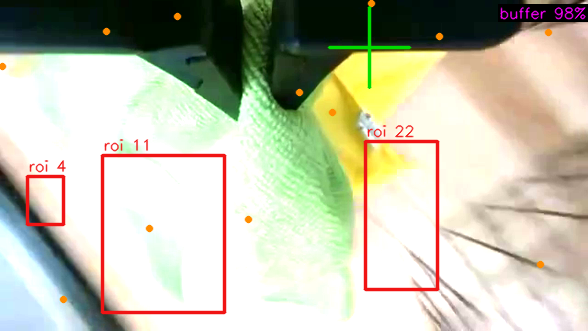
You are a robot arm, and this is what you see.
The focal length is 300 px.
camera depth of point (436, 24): 3.5 centimetres.
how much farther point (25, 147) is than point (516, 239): 3.5 centimetres.
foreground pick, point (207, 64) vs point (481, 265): Point (207, 64).
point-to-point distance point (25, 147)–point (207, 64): 27.9 centimetres.
